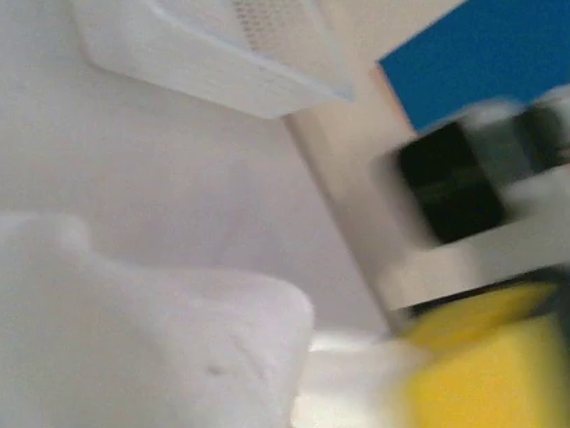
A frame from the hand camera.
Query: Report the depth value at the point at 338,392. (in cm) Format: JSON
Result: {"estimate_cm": 12.2}
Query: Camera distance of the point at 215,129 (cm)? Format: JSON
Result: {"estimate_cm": 58.0}
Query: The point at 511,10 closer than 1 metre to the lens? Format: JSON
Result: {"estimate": true}
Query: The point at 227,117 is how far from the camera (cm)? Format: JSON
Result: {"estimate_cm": 61.0}
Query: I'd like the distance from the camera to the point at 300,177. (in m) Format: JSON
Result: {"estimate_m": 0.688}
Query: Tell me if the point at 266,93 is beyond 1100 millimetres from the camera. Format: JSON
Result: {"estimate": false}
